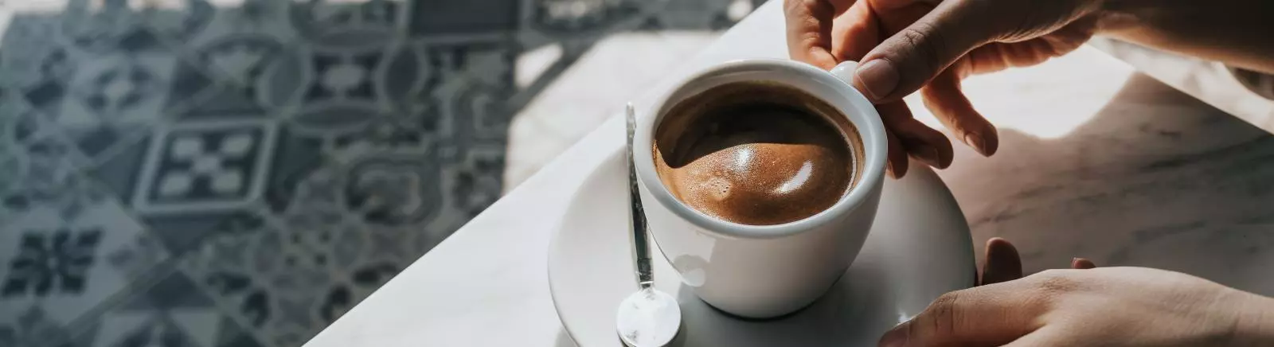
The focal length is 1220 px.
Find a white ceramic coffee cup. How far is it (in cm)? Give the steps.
Position in the image: (774, 247)
Opposite edges: (713, 304), (847, 61)
Apparent span = sqrt((847 - 713)^2 + (304 - 61)^2) = 277 px
Physical span ≈ 9.2 cm
Distance from the camera = focal length * physical span / apparent span = 1220 * 9.2 / 277 = 40.5 cm
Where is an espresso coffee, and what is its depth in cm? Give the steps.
Position in the image: (756, 154)
Opposite edges: (651, 148), (860, 158)
Apparent span = sqrt((860 - 651)^2 + (158 - 148)^2) = 209 px
Physical span ≈ 7.5 cm
Distance from the camera = focal length * physical span / apparent span = 1220 * 7.5 / 209 = 43.8 cm
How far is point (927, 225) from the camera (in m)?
0.44
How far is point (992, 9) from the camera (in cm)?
46.9
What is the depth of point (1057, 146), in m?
0.50
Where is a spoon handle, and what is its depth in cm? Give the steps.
Position in the image: (637, 212)
Opposite edges: (627, 105), (643, 289)
Apparent span = sqrt((643 - 627)^2 + (289 - 105)^2) = 185 px
Physical span ≈ 6.6 cm
Distance from the camera = focal length * physical span / apparent span = 1220 * 6.6 / 185 = 43.5 cm
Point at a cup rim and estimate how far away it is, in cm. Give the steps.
Position in the image: (794, 228)
Opposite edges: (636, 161), (885, 141)
Apparent span = sqrt((885 - 636)^2 + (161 - 141)^2) = 250 px
Physical span ≈ 8.3 cm
Distance from the camera = focal length * physical span / apparent span = 1220 * 8.3 / 250 = 40.5 cm
